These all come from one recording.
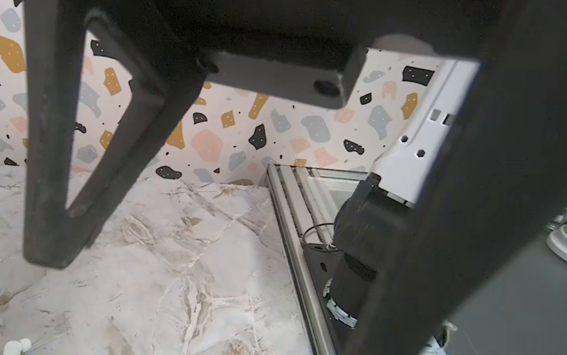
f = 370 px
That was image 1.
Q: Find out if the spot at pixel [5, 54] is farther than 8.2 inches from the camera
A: yes
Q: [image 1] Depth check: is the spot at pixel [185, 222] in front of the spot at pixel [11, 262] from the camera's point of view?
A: no
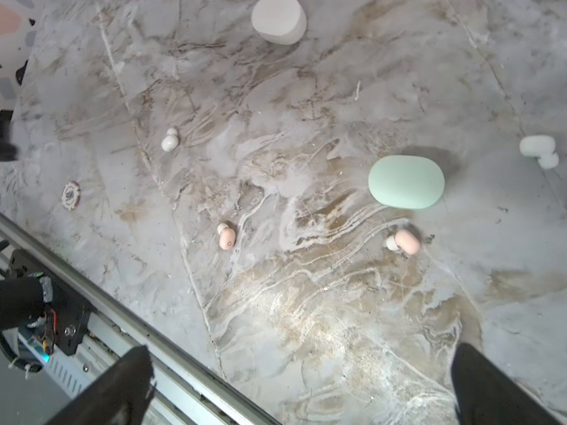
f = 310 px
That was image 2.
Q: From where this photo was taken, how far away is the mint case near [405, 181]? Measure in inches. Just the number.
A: 9.5
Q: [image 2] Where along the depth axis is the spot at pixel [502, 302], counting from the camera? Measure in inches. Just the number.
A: 9.0
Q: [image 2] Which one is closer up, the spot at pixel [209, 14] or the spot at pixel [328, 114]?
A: spot at pixel [328, 114]
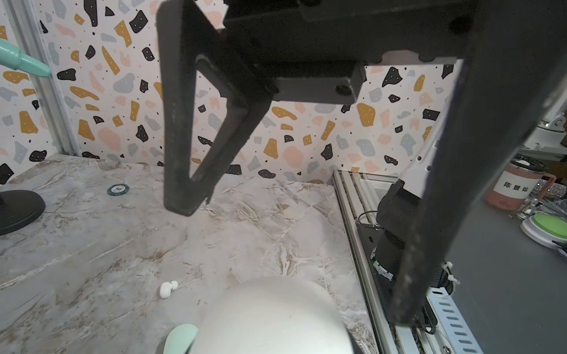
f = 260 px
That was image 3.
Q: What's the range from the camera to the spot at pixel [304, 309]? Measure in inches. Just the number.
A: 2.9
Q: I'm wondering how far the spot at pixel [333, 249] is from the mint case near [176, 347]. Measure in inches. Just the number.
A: 11.6
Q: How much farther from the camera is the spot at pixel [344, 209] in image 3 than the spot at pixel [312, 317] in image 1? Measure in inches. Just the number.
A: 6.6
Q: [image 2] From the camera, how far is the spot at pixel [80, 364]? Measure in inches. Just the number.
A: 17.3
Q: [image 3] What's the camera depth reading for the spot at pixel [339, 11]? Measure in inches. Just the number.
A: 3.2
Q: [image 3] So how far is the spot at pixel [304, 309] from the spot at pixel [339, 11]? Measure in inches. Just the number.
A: 3.3
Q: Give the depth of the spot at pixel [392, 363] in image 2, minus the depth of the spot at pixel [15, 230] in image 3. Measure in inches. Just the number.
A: -5.7
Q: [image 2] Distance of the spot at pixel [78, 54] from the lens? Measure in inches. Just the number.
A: 19.6
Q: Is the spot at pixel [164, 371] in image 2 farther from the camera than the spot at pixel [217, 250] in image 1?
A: no
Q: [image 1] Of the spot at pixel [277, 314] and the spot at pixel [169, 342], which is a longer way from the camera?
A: spot at pixel [277, 314]
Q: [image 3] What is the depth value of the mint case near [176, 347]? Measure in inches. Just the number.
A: 10.8
